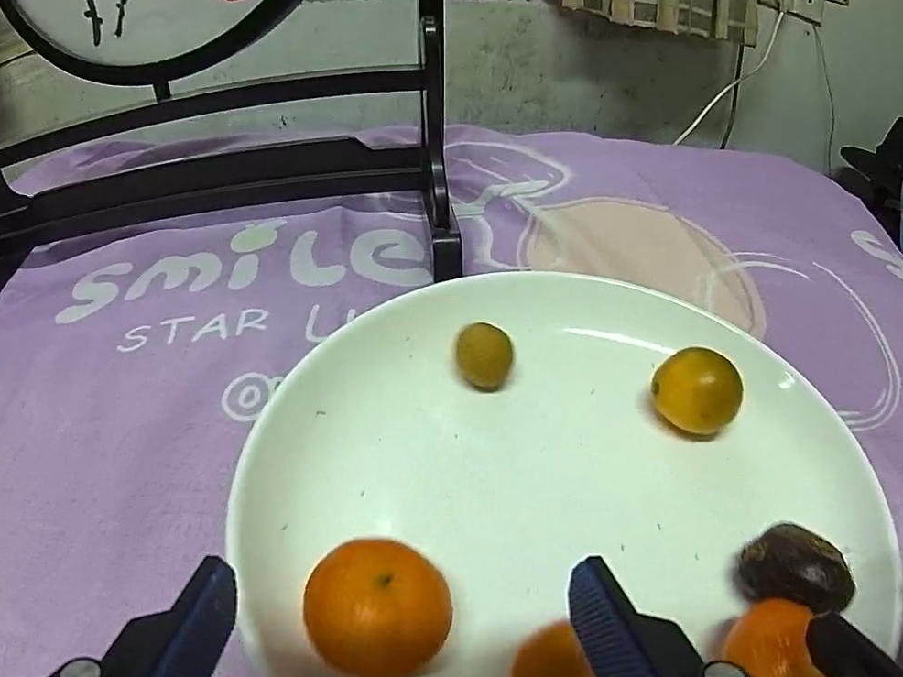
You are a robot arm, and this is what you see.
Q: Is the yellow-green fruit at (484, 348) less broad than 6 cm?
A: Yes
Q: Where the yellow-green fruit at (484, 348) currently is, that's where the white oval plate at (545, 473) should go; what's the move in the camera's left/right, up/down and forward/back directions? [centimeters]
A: 2.2 left, 5.2 up, 2.0 forward
